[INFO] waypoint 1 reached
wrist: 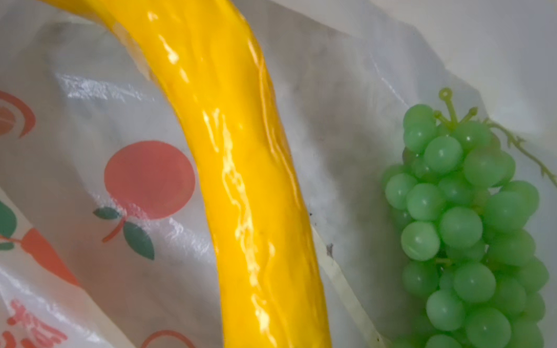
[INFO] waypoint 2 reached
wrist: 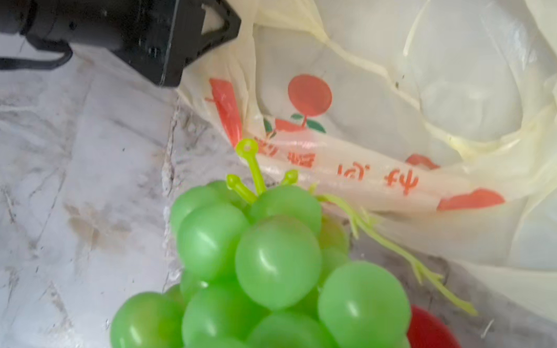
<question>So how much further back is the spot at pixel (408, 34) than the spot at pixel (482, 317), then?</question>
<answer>4.4 in</answer>
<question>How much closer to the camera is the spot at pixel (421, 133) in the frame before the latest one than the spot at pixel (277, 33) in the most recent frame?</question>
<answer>7.5 in</answer>
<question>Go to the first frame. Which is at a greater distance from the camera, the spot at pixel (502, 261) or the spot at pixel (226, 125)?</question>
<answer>The spot at pixel (502, 261)</answer>
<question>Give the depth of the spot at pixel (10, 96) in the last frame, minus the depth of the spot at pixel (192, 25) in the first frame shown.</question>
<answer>9.8 in</answer>
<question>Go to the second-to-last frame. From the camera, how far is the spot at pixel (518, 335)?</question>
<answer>6.2 in</answer>
